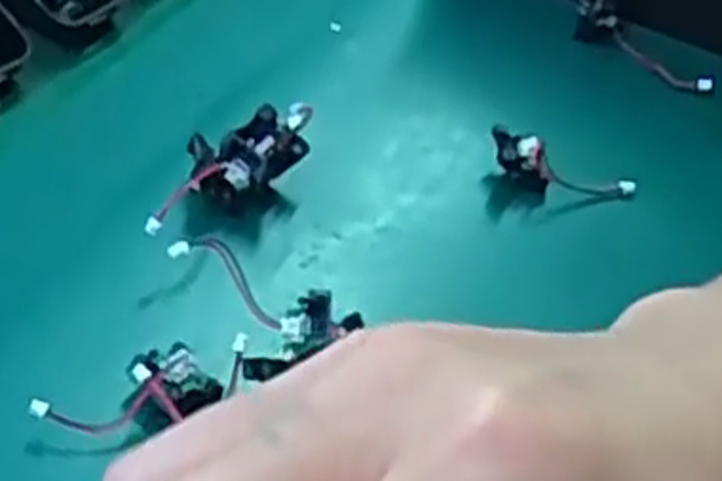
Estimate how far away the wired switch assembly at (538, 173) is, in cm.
43.2
